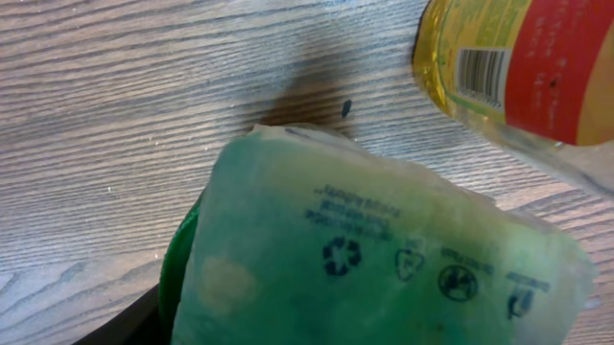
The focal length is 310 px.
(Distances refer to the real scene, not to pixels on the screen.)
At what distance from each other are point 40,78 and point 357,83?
6.28 inches

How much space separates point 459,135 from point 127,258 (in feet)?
0.696

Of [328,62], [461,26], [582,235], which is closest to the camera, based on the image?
[461,26]

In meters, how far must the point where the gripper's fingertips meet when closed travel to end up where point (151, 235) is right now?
0.136

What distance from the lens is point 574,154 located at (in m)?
0.063

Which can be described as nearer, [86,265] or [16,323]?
[86,265]

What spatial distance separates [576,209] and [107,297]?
30.0 cm

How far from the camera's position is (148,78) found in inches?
6.09

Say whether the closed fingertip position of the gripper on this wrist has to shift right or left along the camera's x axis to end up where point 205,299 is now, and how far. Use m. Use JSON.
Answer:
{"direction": "left", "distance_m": 0.017}

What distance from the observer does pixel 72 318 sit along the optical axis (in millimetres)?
222

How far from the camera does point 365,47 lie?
0.481ft

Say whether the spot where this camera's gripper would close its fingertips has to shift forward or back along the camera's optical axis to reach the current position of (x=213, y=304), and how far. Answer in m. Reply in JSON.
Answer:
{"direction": "back", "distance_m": 0.041}

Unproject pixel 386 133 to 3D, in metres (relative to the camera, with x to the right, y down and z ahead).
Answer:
(0.041, -0.021, 0.162)

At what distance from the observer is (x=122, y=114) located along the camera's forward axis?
162 millimetres

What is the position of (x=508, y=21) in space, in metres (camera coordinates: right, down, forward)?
(0.051, -0.039, 0.079)

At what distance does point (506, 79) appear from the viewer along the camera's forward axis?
0.079 metres

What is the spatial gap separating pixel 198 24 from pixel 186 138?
57 millimetres

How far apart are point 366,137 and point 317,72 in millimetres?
42

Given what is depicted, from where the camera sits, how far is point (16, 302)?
21.6 centimetres

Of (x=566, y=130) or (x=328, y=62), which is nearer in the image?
(x=566, y=130)

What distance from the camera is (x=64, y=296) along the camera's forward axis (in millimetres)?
214

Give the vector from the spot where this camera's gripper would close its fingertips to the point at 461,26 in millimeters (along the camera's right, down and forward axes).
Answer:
(52, -83, 8)

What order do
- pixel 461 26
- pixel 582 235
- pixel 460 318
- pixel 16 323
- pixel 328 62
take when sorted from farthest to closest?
pixel 16 323, pixel 582 235, pixel 328 62, pixel 461 26, pixel 460 318

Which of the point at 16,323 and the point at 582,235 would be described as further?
the point at 16,323

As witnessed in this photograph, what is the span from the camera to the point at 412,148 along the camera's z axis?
16.5 cm

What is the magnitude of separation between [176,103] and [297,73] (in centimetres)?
6.4

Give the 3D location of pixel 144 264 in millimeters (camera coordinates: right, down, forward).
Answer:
(-106, 60, 201)
